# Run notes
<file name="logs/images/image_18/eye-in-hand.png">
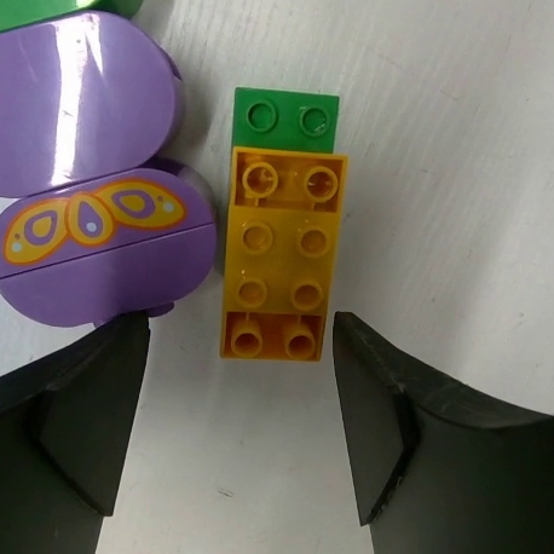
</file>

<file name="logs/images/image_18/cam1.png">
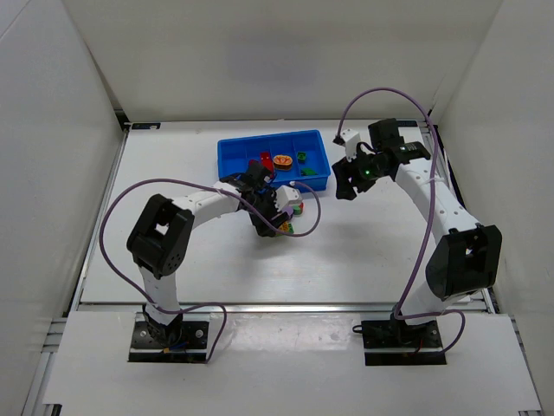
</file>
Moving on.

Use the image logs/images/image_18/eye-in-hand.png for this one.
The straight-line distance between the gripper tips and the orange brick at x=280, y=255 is 2.7 centimetres.
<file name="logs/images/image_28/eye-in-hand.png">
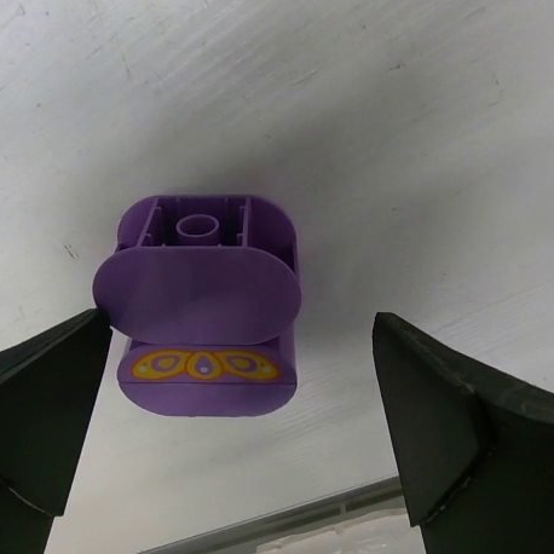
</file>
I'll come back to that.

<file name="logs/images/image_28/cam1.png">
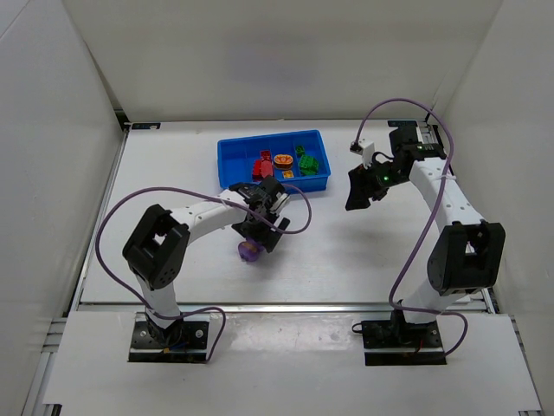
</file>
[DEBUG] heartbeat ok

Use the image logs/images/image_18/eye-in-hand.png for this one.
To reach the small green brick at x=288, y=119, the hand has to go right.
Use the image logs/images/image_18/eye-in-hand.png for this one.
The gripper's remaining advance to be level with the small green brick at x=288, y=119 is 4.4 centimetres.
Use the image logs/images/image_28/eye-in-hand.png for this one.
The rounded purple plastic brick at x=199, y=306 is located 1.4 centimetres from the end effector's fingertips.
